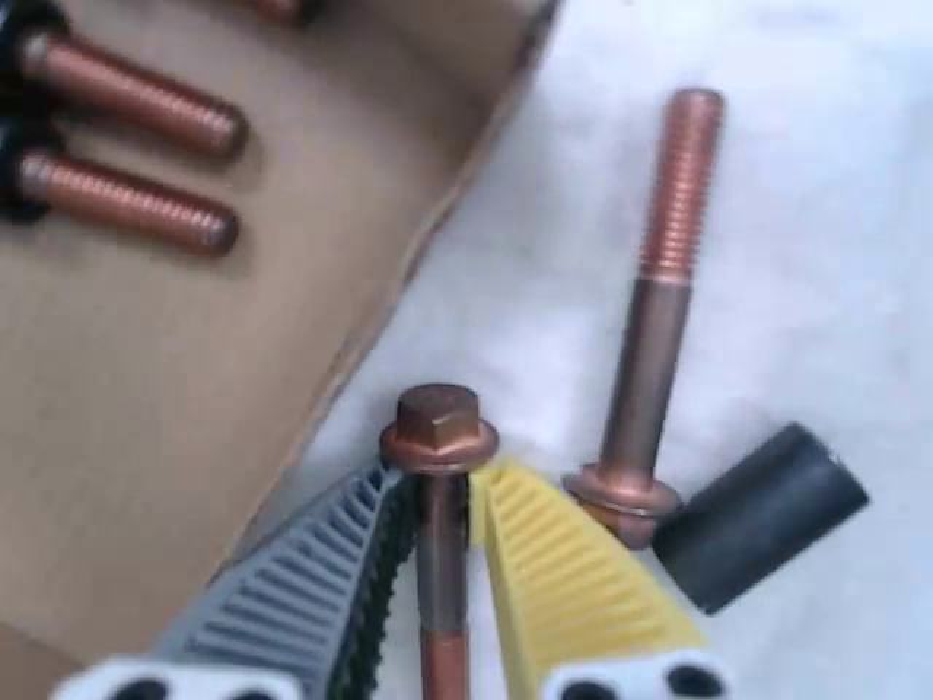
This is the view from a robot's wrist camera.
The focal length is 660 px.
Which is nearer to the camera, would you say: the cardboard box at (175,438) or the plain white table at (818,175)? The plain white table is closer to the camera.
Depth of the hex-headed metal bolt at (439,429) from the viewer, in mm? About 117 mm.
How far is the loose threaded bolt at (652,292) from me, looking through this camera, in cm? I'd estimate 12.7 cm.
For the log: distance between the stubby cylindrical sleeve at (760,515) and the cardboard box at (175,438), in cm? It comes to 13.1 cm.
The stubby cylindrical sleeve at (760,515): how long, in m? It comes to about 0.041 m.
